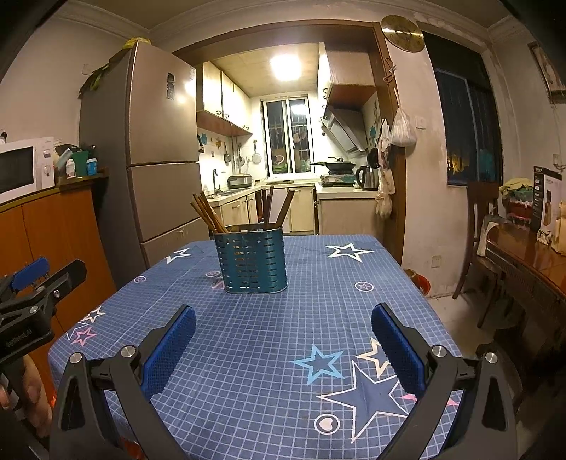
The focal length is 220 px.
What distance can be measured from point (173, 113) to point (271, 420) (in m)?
1.303

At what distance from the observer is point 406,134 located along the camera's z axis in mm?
1054

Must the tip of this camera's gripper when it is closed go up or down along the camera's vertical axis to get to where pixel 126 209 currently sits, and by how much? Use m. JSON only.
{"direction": "up", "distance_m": 0.183}

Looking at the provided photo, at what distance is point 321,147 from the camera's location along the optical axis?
10.546 ft

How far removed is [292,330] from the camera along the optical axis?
1.116ft

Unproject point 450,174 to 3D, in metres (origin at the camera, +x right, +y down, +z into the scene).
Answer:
(1.204, -0.473, 1.154)

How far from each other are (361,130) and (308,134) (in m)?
1.528

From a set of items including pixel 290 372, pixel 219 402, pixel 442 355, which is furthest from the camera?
pixel 290 372

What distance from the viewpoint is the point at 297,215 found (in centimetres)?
312.1

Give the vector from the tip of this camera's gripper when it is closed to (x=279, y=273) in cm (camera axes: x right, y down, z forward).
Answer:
(-0.6, 3.2, 33.1)

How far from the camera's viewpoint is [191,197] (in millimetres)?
1186

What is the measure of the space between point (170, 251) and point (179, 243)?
80 millimetres

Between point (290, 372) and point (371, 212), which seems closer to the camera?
point (290, 372)

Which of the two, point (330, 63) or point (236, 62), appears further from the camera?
point (236, 62)

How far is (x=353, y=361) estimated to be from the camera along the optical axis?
0.842ft

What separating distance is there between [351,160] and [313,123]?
118.8 cm

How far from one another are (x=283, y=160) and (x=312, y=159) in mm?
475

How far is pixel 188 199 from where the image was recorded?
3.793 feet

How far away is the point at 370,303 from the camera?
0.384 metres

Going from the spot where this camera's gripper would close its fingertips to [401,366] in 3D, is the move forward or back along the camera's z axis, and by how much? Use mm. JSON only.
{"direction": "back", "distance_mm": 55}

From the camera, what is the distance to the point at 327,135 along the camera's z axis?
10.098 feet

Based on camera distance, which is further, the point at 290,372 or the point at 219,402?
the point at 290,372

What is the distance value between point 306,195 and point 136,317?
2809mm

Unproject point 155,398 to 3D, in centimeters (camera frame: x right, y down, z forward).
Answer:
(-17.0, 21.0, 19.8)

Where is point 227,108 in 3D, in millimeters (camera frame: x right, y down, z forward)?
(-628, -1553, 2155)

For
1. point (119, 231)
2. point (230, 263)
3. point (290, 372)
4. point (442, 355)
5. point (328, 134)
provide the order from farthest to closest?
point (328, 134)
point (119, 231)
point (230, 263)
point (290, 372)
point (442, 355)

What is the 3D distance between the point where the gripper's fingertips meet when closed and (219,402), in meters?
0.196
